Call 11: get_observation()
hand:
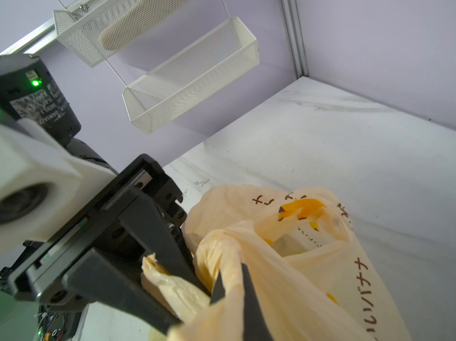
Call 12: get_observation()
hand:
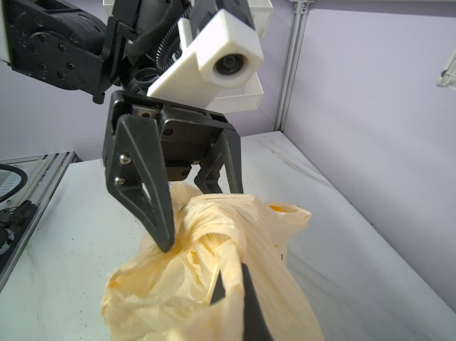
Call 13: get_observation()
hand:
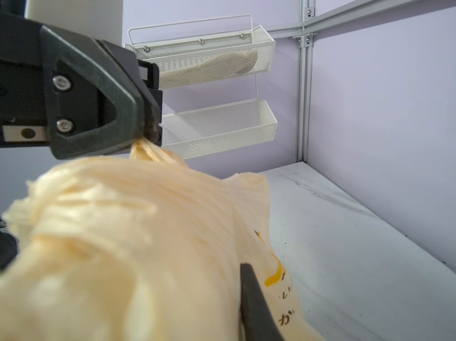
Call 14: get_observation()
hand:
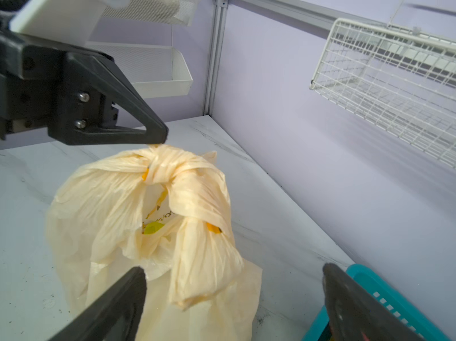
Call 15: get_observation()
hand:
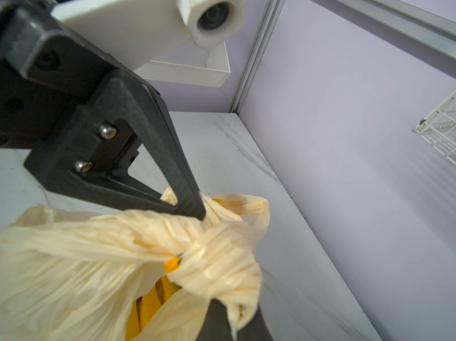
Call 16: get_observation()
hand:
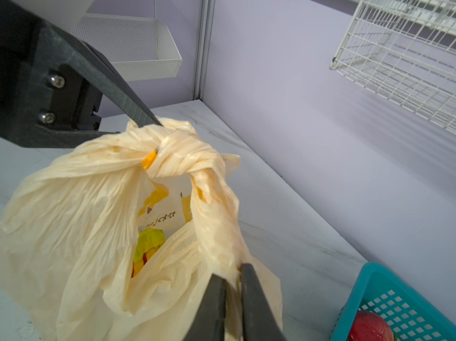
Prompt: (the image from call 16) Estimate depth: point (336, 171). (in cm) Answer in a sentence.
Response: Looking through the camera, point (336, 171) is about 43.5 centimeters away.

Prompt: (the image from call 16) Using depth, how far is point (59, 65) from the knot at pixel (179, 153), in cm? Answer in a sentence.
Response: Going straight from point (59, 65) to the knot at pixel (179, 153) covers 8.2 centimeters.

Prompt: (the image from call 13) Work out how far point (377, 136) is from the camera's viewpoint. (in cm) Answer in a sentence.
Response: Seen from the camera, point (377, 136) lies at a depth of 40.7 centimeters.

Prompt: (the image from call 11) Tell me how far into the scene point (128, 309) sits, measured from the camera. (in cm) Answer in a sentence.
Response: The camera is separated from point (128, 309) by 10.2 centimeters.

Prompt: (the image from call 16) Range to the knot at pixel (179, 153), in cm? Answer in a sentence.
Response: The knot at pixel (179, 153) has a depth from the camera of 10.0 centimeters.

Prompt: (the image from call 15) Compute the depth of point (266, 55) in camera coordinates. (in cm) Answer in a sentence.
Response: The z-distance from the camera to point (266, 55) is 57.9 centimeters.

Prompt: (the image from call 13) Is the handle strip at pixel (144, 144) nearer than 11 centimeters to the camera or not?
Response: Yes

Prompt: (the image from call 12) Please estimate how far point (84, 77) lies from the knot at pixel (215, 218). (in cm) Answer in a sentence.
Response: A string stretched from point (84, 77) to the knot at pixel (215, 218) would measure 17.5 centimeters.

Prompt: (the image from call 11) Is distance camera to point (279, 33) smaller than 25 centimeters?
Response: No

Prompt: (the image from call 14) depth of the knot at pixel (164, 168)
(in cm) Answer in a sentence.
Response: The camera depth at the knot at pixel (164, 168) is 14.1 centimeters.

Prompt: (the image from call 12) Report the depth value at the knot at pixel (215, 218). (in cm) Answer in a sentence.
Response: The knot at pixel (215, 218) has a depth from the camera of 11.4 centimeters.

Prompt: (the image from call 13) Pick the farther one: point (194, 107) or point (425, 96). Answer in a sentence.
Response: Of the pair point (194, 107) and point (425, 96), the one farther out is point (194, 107).

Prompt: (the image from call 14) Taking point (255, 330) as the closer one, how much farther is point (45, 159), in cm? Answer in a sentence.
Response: The depth gap between point (255, 330) and the farther point (45, 159) is 16.0 centimeters.

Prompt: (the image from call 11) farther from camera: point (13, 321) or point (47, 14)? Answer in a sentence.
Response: For point (13, 321) versus point (47, 14), the deeper object is point (13, 321).

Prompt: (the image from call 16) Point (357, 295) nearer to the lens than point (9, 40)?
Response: No

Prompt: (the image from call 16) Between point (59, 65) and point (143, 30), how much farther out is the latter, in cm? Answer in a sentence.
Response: From the viewpoint, point (143, 30) is farther than point (59, 65) by approximately 38.4 centimeters.

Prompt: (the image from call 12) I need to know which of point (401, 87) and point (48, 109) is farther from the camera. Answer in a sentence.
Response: As for point (401, 87) and point (48, 109), the farther away is point (48, 109).

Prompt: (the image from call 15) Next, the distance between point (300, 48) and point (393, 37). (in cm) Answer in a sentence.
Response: Point (300, 48) and point (393, 37) sit about 20.3 centimeters from each other.

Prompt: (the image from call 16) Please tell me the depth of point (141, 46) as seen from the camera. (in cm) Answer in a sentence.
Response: Point (141, 46) is at a depth of 50.4 centimeters.

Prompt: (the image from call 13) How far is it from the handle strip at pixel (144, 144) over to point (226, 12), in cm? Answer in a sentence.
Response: As the crow flies, the handle strip at pixel (144, 144) to point (226, 12) is 56.6 centimeters.

